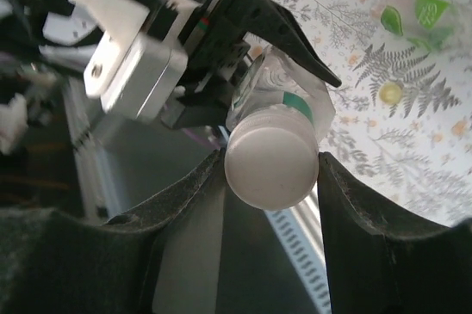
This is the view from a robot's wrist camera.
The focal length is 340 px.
(1) With the gripper opened to 43 mm, will the loose yellowish cap at pixel (391,91) fit between the fingers? Reply YES or NO.
Solution: YES
(2) The white bottle cap at pixel (270,158) or the squat green-tinted bottle, farther from camera?
Solution: The squat green-tinted bottle, I'd say.
(3) the depth at the loose yellowish cap at pixel (391,91)?
Solution: I'd say 480 mm.
